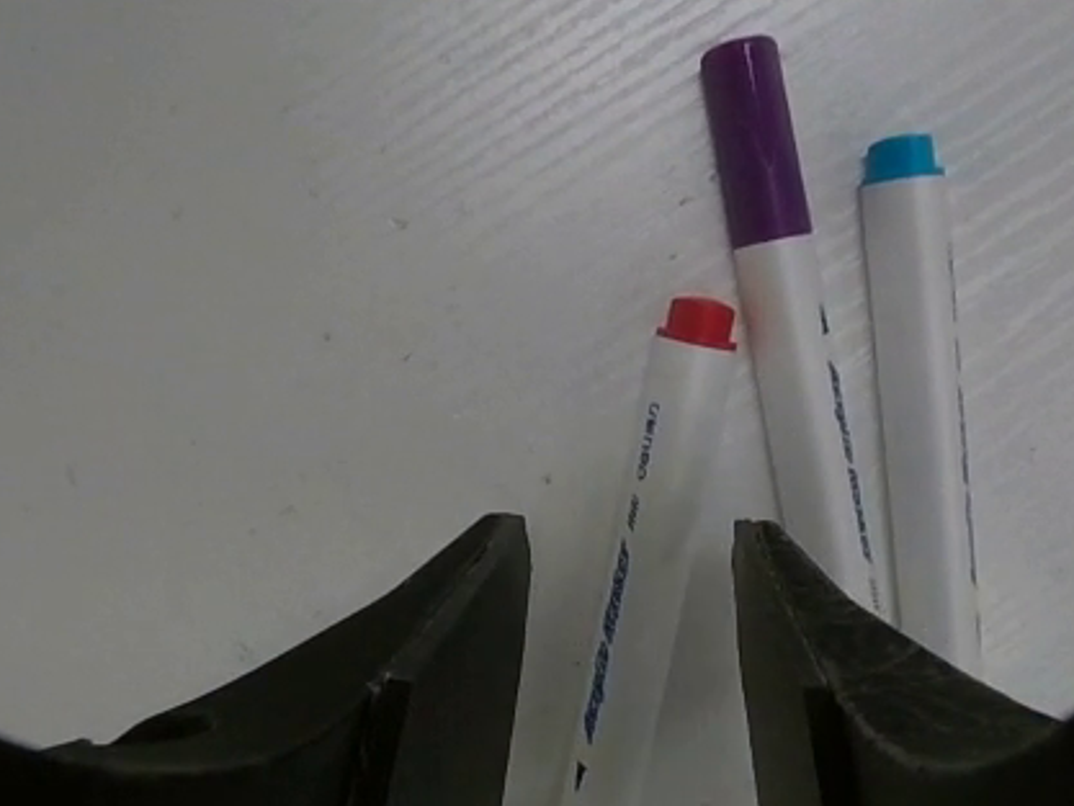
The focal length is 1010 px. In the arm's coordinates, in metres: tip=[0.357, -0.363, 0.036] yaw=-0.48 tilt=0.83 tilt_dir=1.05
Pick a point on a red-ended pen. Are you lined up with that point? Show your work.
Red-ended pen: at (691, 356)
Going straight down, the gripper lands at: (626, 522)
Offset right in the image ~ 0.011 m
Offset up in the image ~ 0.027 m
Image right, in the arm's axes = (cos(yaw), sin(yaw)) = (cos(-0.48), sin(-0.48)) = (0.887, -0.462)
Image up, in the arm's axes = (-sin(yaw), cos(yaw)) = (0.462, 0.887)
Move = offset right * image right + offset up * image up = 0.011 * (0.887, -0.462) + 0.027 * (0.462, 0.887) = (0.022, 0.019) m
Target = tip + move = (0.357, -0.363) + (0.022, 0.019) = (0.379, -0.344) m
Distance to move = sqrt(0.022**2 + 0.019**2) = 0.029 m
Lined up (within 0.02 m)? 0.029 >= 0.02, so no
